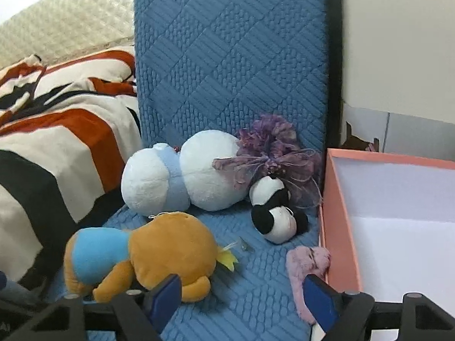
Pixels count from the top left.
Suppose something hits the white plush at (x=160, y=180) on the side opposite the purple frilly flower at (x=268, y=151). Does the white plush move left or right in the image?
Right
From the camera's view, does putting your hand on the left side of the purple frilly flower at (x=268, y=151) and pushing move the purple frilly flower at (x=268, y=151) toward the white plush?
No
